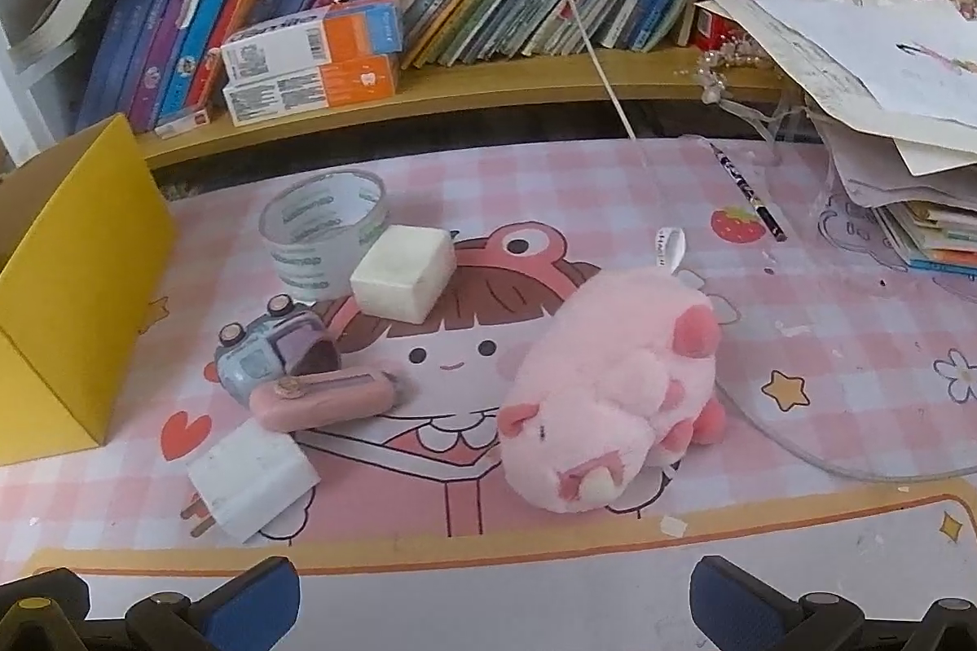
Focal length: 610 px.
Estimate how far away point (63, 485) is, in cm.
29.5
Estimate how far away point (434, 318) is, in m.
0.34
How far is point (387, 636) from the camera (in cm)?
23.4
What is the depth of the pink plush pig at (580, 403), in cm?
23.5
